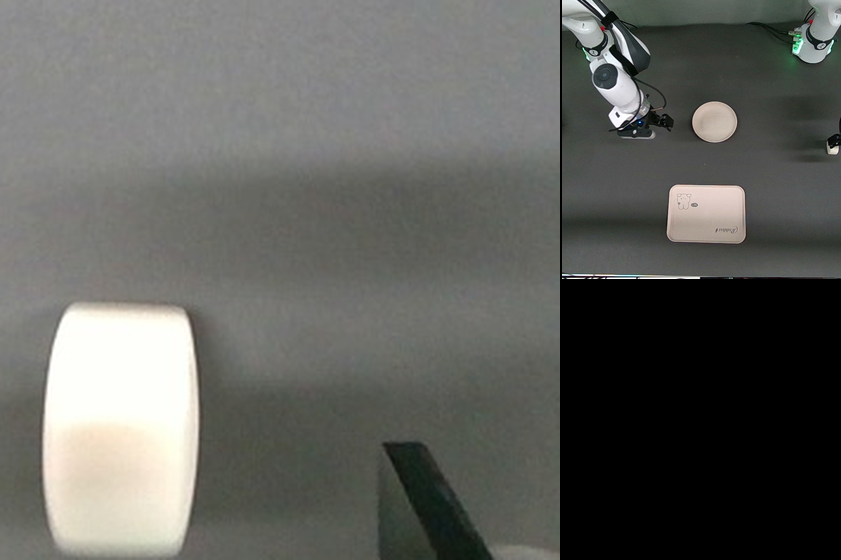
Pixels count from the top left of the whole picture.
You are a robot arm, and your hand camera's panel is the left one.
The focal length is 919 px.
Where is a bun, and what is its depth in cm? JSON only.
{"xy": [119, 398], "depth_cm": 21.8}
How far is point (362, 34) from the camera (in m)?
0.229
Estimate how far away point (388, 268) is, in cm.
23.8
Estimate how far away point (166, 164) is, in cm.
23.5
